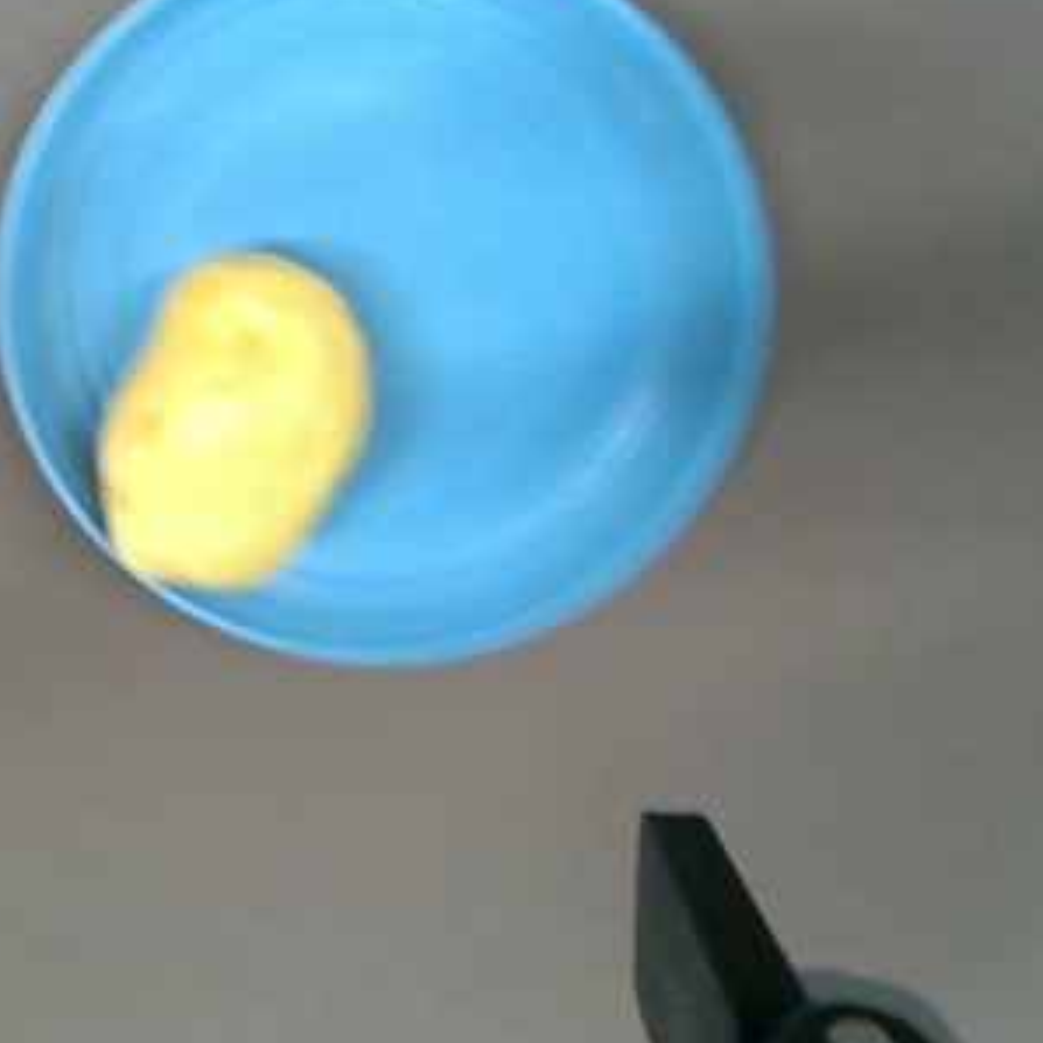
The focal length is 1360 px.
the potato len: 8.9 cm
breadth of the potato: 6.1 cm
